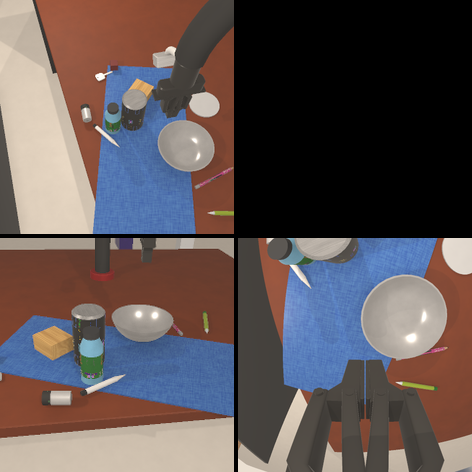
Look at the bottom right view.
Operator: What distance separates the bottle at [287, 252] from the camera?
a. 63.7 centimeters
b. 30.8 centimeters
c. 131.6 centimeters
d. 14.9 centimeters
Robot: d
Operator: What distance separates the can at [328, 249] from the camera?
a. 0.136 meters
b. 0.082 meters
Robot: a
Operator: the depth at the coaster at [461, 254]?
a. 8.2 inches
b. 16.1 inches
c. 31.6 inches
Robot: a
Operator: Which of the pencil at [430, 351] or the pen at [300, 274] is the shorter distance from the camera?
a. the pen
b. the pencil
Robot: a
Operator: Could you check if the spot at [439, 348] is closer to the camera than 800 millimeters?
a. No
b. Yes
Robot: b
